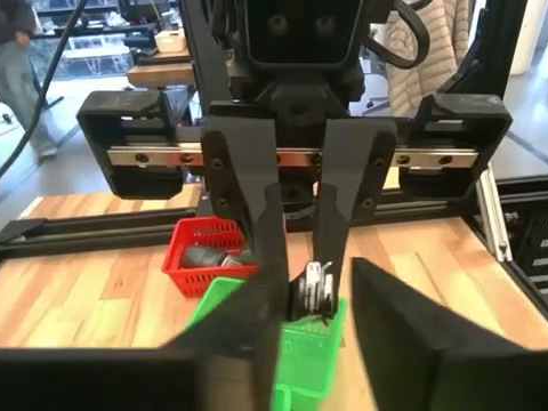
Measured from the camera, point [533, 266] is 62.6 centimetres away.
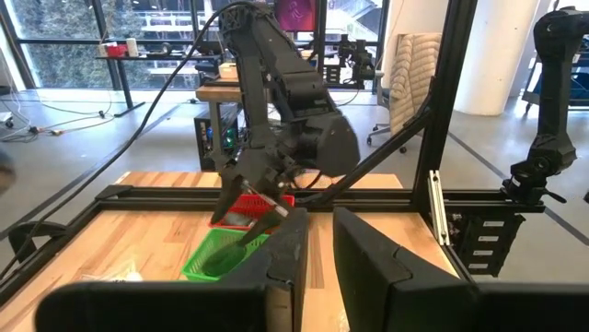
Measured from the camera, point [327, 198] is 66.3 centimetres away.
